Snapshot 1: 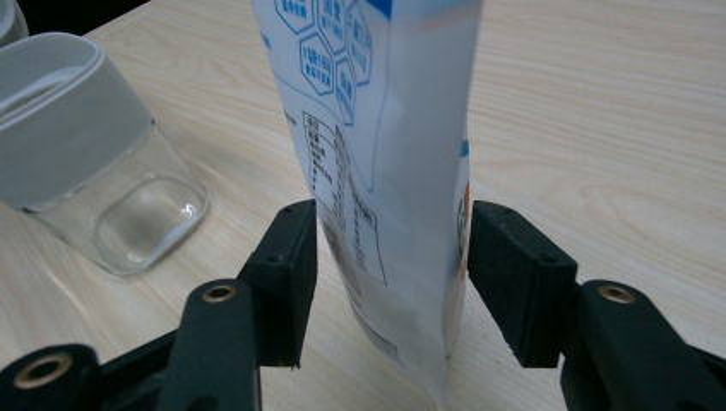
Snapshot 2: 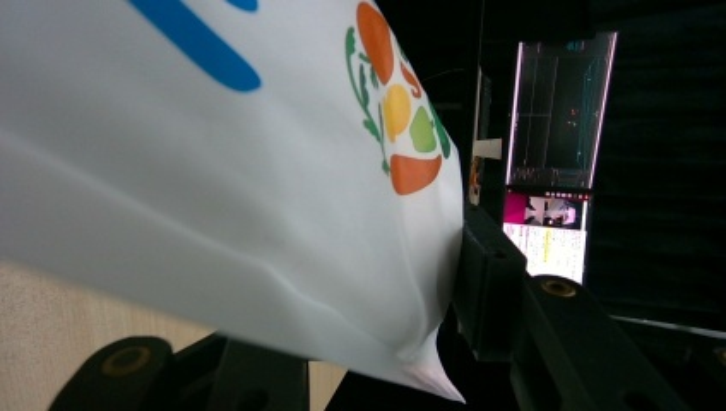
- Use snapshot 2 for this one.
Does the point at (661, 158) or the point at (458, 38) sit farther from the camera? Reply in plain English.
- As for the point at (661, 158) and the point at (458, 38), the farther away is the point at (661, 158).
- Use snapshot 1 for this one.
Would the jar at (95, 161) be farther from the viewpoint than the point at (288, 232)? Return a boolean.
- True
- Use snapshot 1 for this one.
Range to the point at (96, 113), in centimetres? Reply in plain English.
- Along the camera's viewing axis, the point at (96, 113) is 15.8 cm out.
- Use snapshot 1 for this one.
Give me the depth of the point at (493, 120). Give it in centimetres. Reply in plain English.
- Measured from the camera, the point at (493, 120) is 24.7 cm away.
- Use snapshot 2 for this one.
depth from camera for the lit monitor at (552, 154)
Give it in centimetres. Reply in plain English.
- From the lens, the lit monitor at (552, 154) is about 194.5 cm away.
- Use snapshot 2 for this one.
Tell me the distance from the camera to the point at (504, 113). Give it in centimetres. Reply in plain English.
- The camera sees the point at (504, 113) at a depth of 188.1 cm.
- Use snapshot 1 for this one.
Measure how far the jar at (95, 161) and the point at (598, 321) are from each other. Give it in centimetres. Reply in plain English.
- The jar at (95, 161) and the point at (598, 321) are 19.1 cm apart.
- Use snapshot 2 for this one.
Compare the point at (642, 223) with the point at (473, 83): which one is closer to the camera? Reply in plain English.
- Comparing the point at (642, 223) with the point at (473, 83), the nearer to the camera is the point at (473, 83).
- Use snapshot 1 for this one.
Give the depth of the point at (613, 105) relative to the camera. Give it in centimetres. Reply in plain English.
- The camera sees the point at (613, 105) at a depth of 24.0 cm.
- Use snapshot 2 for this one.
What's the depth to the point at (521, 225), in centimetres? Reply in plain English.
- The camera depth at the point at (521, 225) is 199.0 cm.
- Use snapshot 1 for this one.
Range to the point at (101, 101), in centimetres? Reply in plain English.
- The z-distance from the camera to the point at (101, 101) is 15.8 cm.
